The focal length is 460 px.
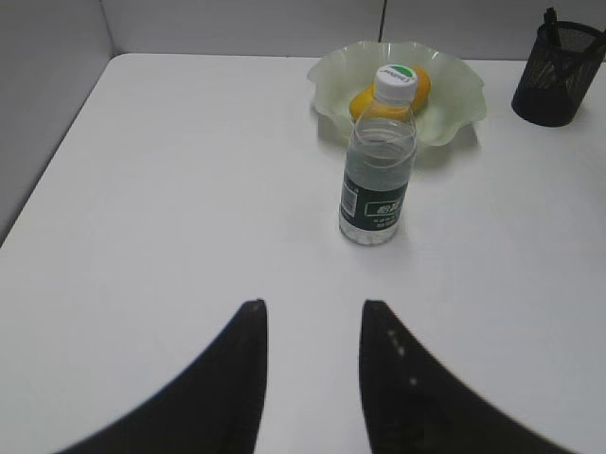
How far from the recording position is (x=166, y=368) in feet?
1.177

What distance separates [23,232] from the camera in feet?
1.481

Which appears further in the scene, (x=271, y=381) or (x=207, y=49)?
(x=207, y=49)

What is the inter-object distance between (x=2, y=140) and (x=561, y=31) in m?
0.644

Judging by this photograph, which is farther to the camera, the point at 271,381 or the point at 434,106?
the point at 434,106

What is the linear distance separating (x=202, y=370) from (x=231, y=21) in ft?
2.172

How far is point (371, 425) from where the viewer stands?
0.105 m

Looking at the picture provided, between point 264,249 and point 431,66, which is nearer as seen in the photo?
point 264,249

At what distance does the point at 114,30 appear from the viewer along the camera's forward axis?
0.674m

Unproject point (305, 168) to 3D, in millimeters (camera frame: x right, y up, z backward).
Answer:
(3, 48, -527)

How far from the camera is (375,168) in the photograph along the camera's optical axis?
0.383 meters

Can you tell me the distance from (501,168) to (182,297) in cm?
37.7

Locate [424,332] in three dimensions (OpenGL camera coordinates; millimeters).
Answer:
(100, -101, -386)

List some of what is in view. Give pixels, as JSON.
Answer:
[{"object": "upright water bottle", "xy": [380, 160]}]

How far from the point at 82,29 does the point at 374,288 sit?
0.492 metres

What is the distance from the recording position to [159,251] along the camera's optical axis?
439 mm

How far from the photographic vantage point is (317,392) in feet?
1.145

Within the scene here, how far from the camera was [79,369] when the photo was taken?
35.7 cm
